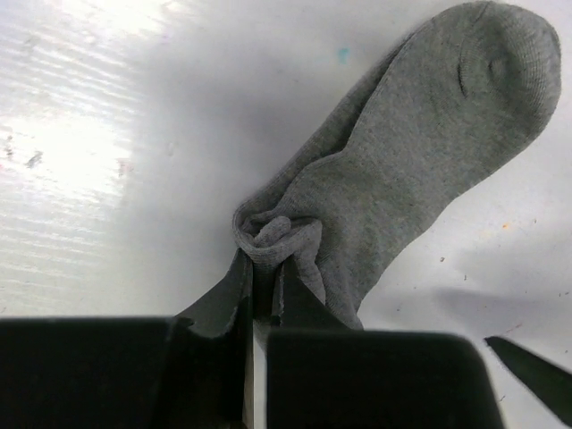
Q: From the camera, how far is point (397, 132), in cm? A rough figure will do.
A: approx. 15 centimetres
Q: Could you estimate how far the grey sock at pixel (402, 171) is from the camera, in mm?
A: approx. 162 millimetres
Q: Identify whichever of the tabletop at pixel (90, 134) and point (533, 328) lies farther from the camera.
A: point (533, 328)
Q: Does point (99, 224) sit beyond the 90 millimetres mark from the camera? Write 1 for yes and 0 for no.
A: 1
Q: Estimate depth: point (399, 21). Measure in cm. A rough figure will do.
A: approx. 14 centimetres
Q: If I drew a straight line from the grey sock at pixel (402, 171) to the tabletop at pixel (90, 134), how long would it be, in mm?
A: approx. 132 millimetres
